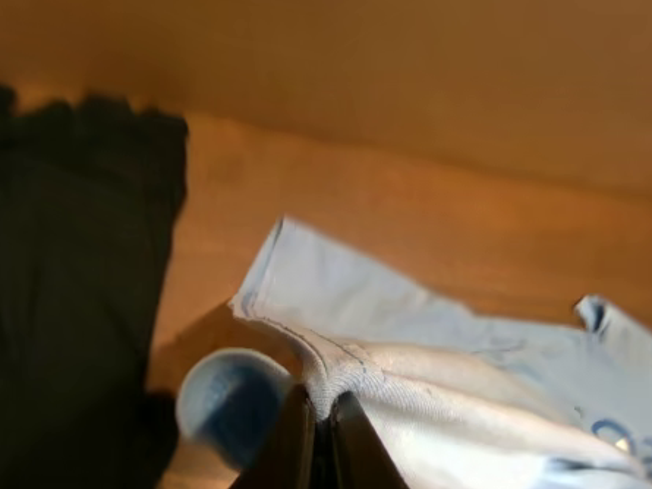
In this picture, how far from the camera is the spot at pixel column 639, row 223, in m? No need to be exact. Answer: 0.63 m
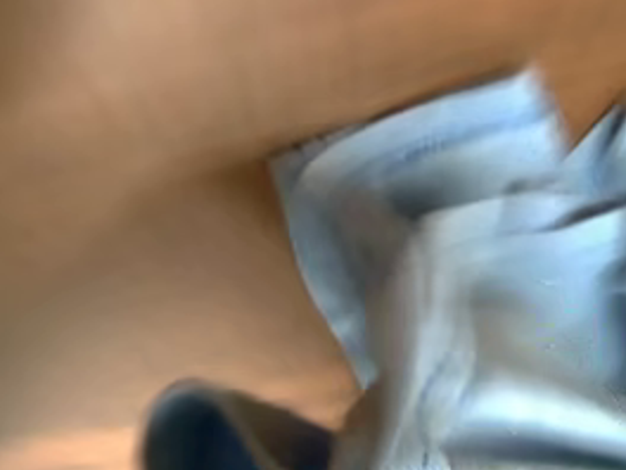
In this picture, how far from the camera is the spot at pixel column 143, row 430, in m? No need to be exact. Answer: 0.19 m
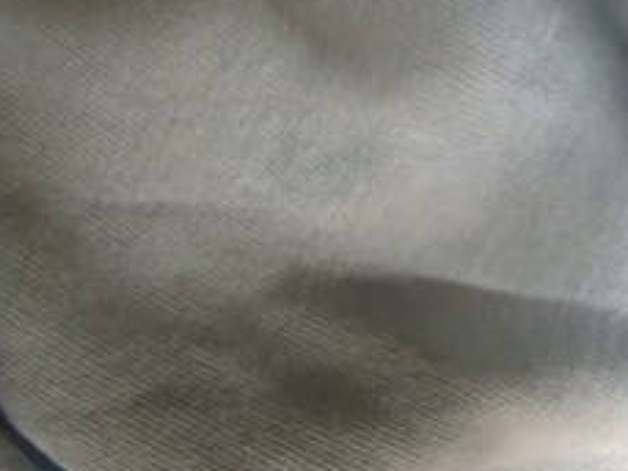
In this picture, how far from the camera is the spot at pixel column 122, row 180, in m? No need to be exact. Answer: 0.11 m
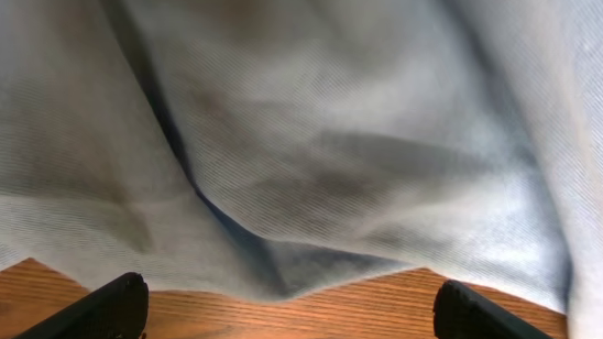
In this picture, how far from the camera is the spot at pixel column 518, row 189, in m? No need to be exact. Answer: 0.12 m
